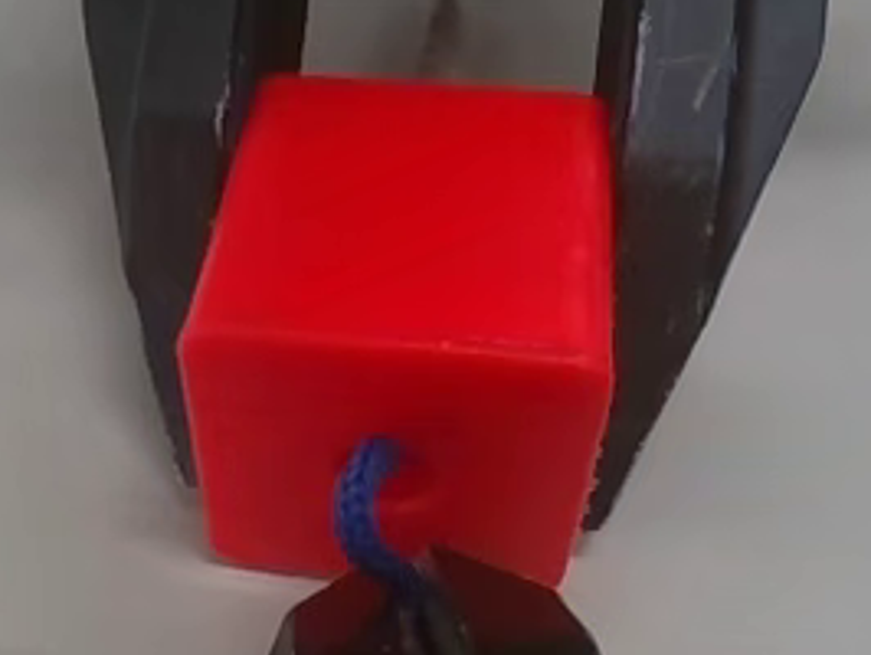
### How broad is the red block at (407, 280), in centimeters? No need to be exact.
Roughly 3 cm.

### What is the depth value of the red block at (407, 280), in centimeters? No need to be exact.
Looks like 9 cm.

